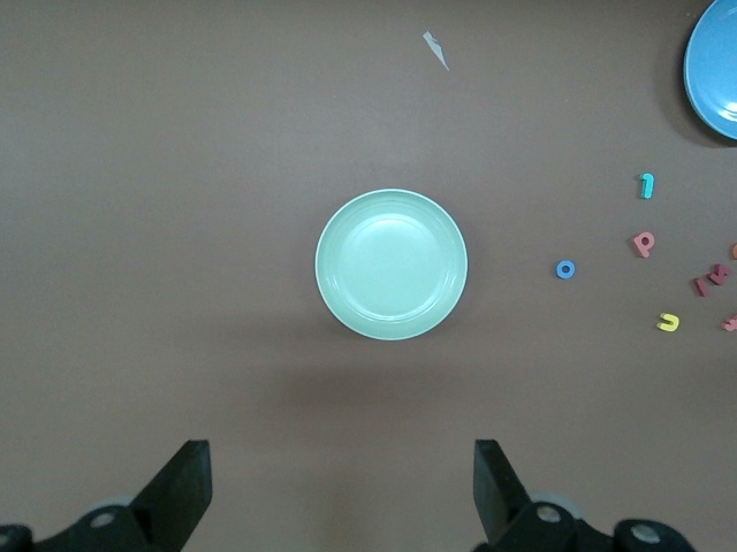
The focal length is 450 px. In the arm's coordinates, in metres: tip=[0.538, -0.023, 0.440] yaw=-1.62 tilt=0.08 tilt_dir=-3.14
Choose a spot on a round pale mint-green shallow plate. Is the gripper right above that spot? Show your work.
Round pale mint-green shallow plate: at (389, 258)
Going straight down, the gripper lands at: (362, 272)
Error right in the picture: about 0.037 m
Error up in the picture: about 0.019 m
Picture right, in the arm's axes = (cos(yaw), sin(yaw)) = (cos(-1.62), sin(-1.62)) = (-0.049, -0.999)
Picture up, in the arm's axes = (-sin(yaw), cos(yaw)) = (0.999, -0.049)
Move = error right * picture right + error up * picture up = 0.037 * (-0.049, -0.999) + 0.019 * (0.999, -0.049) = (0.017, -0.038) m
Target = tip + move = (0.538, -0.023) + (0.017, -0.038) = (0.555, -0.061) m
Length of the move = sqrt(0.017^2 + (-0.038)^2) = 0.042 m
Lined up (within 0.02 m)? 0.042 >= 0.02, so no
